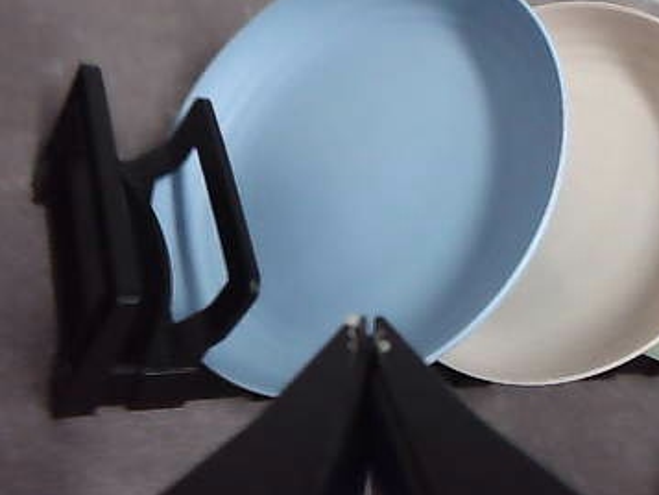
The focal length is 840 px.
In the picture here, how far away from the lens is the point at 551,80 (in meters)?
0.325

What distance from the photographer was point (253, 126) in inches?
16.15

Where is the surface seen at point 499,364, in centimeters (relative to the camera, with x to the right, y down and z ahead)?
(8.0, 5.5, 39.9)

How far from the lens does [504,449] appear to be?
91 millimetres

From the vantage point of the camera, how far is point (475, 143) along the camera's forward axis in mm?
353

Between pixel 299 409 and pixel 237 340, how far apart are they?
263mm

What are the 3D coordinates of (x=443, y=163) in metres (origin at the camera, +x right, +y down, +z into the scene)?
(0.049, -0.036, 0.357)

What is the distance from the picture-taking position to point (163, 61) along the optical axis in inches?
19.86

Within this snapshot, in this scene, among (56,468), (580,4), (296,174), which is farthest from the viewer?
(580,4)

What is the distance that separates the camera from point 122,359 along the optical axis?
13.39 inches

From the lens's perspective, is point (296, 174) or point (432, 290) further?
point (296, 174)

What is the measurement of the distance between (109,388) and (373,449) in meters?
0.246

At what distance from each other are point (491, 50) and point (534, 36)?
0.092 feet

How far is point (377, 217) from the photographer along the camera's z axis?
36.4cm

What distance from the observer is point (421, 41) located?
0.381m

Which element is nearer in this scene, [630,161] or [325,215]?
[325,215]

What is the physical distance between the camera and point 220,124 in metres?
0.409

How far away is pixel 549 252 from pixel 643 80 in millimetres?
102

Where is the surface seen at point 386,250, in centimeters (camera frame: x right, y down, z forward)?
(2.4, 0.1, 35.5)

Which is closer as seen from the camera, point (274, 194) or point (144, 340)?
point (144, 340)

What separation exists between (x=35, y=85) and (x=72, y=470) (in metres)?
0.211

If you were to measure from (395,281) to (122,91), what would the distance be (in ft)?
0.709

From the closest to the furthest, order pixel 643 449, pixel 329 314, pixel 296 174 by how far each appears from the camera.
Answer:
pixel 329 314 → pixel 296 174 → pixel 643 449
